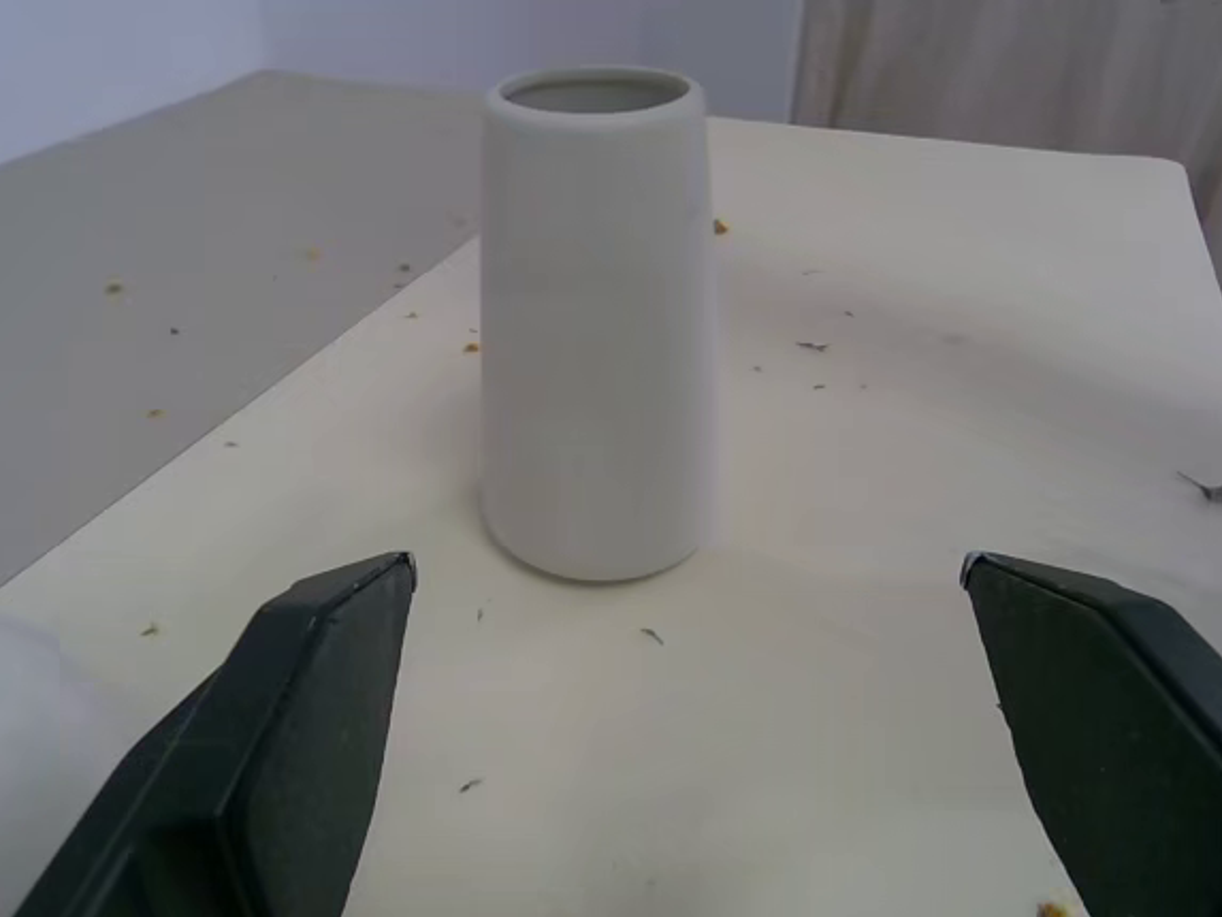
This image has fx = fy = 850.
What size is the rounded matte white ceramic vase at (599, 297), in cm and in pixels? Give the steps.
Physical size ≈ 14.3 cm
Endpoints: (599, 69), (599, 578)
Apparent size = 578 - 69 = 509 px
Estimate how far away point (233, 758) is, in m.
0.062
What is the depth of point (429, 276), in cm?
45.9
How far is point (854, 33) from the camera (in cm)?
117.6
